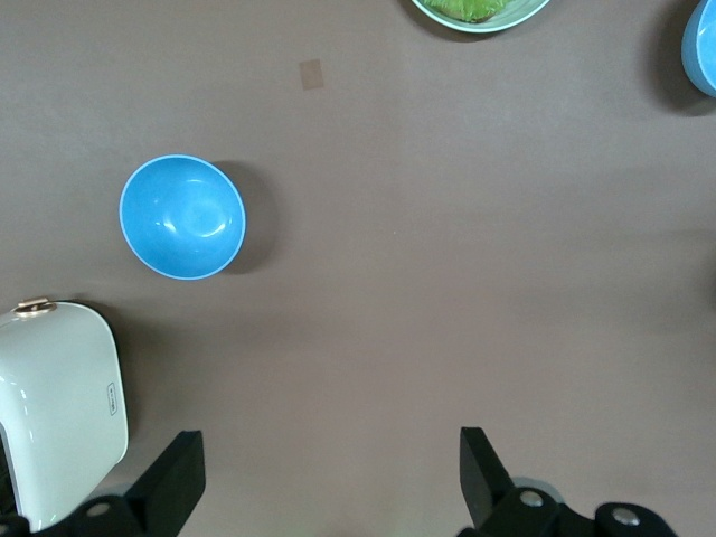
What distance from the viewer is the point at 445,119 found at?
49.5 centimetres

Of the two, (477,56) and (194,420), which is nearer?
(477,56)

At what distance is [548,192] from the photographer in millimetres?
515

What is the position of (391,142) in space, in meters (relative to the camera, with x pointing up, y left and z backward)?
(0.151, -0.034, -0.500)

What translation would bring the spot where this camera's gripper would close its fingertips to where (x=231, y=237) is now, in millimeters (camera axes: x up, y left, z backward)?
(103, 139, -332)

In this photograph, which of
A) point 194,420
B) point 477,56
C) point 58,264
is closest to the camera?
point 477,56

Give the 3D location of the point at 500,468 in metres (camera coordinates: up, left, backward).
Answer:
(-0.054, -0.039, -0.120)

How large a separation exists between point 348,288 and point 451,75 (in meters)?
0.273

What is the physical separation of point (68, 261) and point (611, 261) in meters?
0.671

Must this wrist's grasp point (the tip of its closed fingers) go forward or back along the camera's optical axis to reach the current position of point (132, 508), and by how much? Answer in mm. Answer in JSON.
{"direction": "back", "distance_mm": 55}

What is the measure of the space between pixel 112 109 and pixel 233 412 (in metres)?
0.400

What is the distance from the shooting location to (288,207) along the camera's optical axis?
517 millimetres

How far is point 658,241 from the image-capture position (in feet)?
1.738

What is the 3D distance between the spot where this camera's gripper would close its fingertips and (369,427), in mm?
449

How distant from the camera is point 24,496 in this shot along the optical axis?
42.4cm

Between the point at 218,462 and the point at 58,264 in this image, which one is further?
the point at 218,462

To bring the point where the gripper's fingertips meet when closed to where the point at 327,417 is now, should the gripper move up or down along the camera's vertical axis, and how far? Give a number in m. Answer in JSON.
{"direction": "down", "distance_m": 0.133}

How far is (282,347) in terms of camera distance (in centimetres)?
55.9

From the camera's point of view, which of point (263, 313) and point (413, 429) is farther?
point (413, 429)

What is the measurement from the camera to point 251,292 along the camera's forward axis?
0.541 meters

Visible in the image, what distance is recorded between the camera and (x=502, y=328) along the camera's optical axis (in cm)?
55.5

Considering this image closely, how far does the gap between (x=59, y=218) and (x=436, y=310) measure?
1.551ft

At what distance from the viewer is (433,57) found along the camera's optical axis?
18.86 inches

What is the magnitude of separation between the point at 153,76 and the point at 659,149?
0.587m

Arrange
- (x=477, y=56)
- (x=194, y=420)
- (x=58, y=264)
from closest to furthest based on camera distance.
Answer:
(x=477, y=56) < (x=58, y=264) < (x=194, y=420)

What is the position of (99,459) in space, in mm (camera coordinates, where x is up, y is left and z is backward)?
(-220, 311, -509)

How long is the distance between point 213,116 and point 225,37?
0.085m
